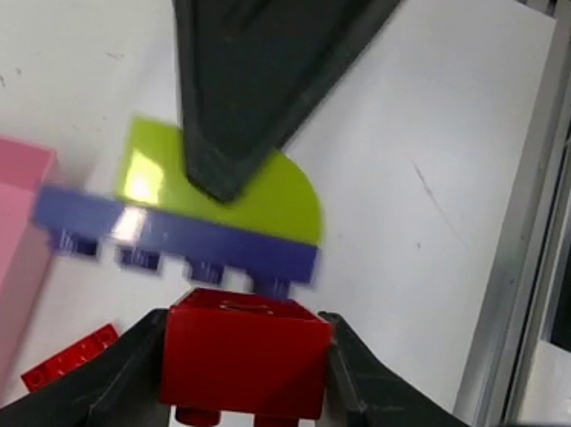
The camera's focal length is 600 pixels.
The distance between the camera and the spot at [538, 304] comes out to 462 mm.
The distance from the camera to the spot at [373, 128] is 498 mm.
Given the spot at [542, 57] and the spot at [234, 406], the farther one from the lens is the spot at [542, 57].
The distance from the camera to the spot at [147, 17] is 500 mm.
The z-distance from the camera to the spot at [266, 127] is 131 mm.
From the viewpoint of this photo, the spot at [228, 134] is 130 mm away.
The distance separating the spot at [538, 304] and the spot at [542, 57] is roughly 241 mm.
